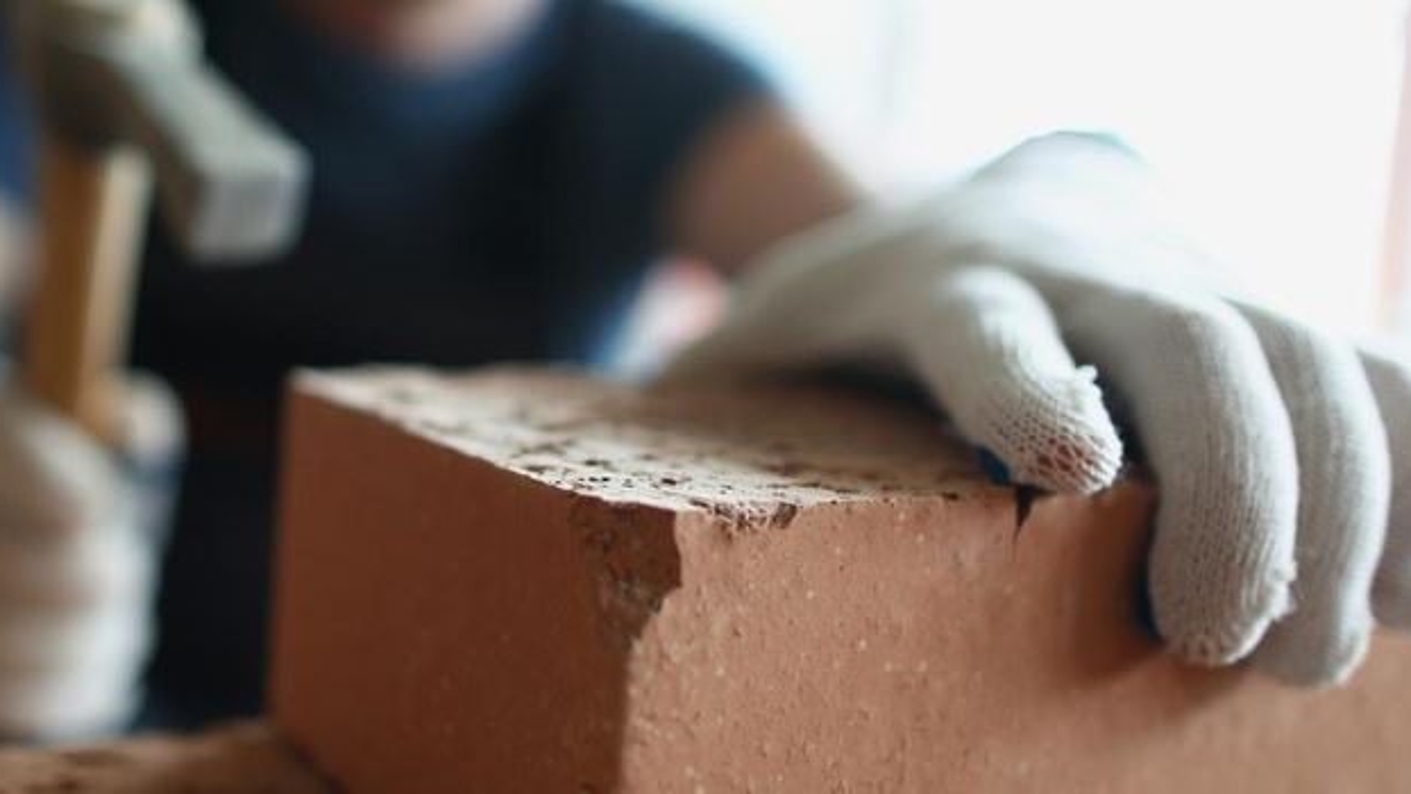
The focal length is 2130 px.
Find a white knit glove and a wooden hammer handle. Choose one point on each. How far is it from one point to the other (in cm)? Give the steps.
White knit glove: at (1192, 379), depth ~ 44.2 cm
Wooden hammer handle: at (85, 277), depth ~ 72.1 cm
Offset in the image plane ~ 28.9 cm
Depth offset = 72.1 - 44.2 = 27.9 cm
Straight-line distance = sqrt(offset in the image plane**2 + depth offset**2) = sqrt(28.9**2 + 27.9**2) = 40.2 cm
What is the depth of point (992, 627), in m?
0.440
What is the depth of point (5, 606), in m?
0.822
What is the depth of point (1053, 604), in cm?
44.5
